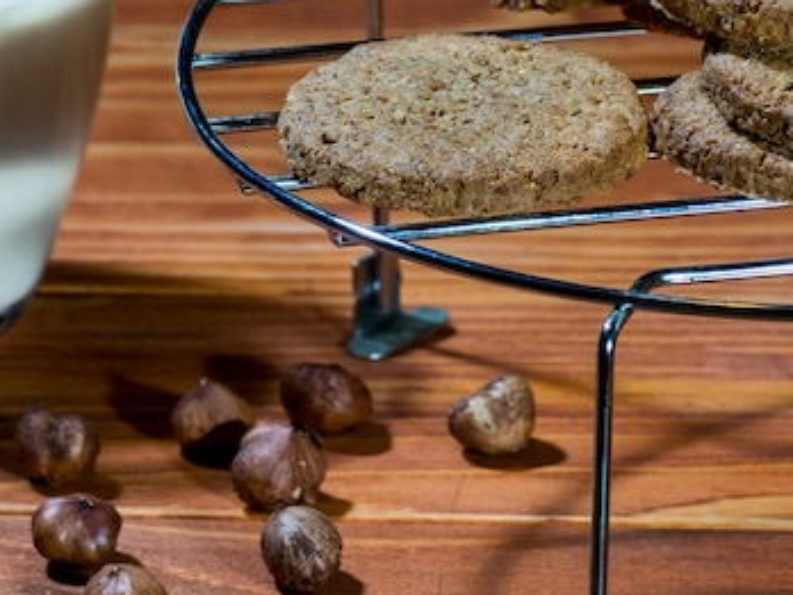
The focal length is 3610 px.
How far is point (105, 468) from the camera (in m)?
0.608
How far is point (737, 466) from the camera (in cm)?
60.3
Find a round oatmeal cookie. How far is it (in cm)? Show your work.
Position in the image: (466, 126)
Endpoints: (279, 126), (643, 126)
Size in pixels = 643 - 279 = 364 px
True size ~ 5.4 cm
Distance from the camera = focal length * true size / size in pixels = 3610 * 5.4 / 364 = 53.6 cm
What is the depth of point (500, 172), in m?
0.524
